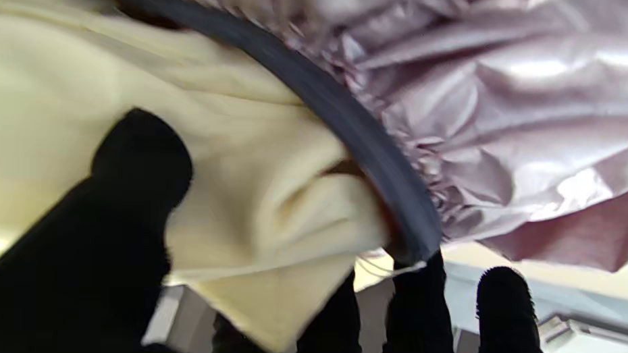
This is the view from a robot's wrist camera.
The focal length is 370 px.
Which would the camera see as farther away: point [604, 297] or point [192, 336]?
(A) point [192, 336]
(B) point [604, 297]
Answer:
A
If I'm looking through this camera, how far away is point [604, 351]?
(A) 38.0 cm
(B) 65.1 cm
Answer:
A
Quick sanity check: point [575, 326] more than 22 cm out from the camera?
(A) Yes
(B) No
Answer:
A
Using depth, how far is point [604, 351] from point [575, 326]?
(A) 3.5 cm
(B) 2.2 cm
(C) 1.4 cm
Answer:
A
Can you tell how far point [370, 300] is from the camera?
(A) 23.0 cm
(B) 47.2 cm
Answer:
B
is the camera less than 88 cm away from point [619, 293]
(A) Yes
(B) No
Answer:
A
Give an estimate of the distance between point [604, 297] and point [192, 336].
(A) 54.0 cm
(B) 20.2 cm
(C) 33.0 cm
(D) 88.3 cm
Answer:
A
